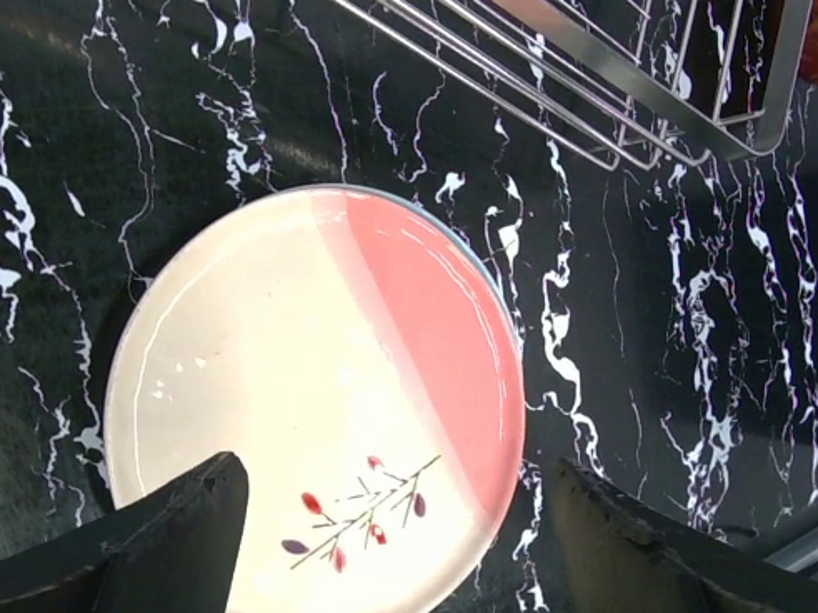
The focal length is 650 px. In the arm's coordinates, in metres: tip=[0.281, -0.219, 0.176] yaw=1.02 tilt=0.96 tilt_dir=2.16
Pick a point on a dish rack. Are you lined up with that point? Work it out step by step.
Dish rack: pixel (637, 75)
Going straight down, the gripper lands at: (226, 428)
Error right in the picture ≈ 0.143 m
Error up in the picture ≈ 0.148 m
Picture right, in the arm's axes = (cos(yaw), sin(yaw)) = (cos(1.02), sin(1.02)) = (0.523, 0.852)
Picture up, in the arm's axes = (-sin(yaw), cos(yaw)) = (-0.852, 0.523)
Move = error right · picture right + error up · picture up = 0.143 · (0.523, 0.852) + 0.148 · (-0.852, 0.523) = (-0.051, 0.199) m
New position = tip + move = (0.281, -0.219) + (-0.051, 0.199) = (0.230, -0.020) m
Distance to move = √((-0.051)² + 0.199²) = 0.205 m
Lined up (within 0.02 m)? 0.205 ≥ 0.02, so no
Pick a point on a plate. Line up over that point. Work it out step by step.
Plate: pixel (324, 338)
Going straight down, the gripper lands at: (226, 428)
Error right in the picture ≈ 0.045 m
Error up in the picture ≈ 0.039 m
Picture right, in the arm's axes = (cos(yaw), sin(yaw)) = (cos(1.02), sin(1.02)) = (0.523, 0.852)
Picture up, in the arm's axes = (-sin(yaw), cos(yaw)) = (-0.852, 0.523)
Move = error right · picture right + error up · picture up = 0.045 · (0.523, 0.852) + 0.039 · (-0.852, 0.523) = (-0.010, 0.059) m
New position = tip + move = (0.281, -0.219) + (-0.010, 0.059) = (0.271, -0.160) m
Distance to move = √((-0.010)² + 0.059²) = 0.060 m
Lined up before the move (within 0.02 m)? 0.060 ≥ 0.02, so no
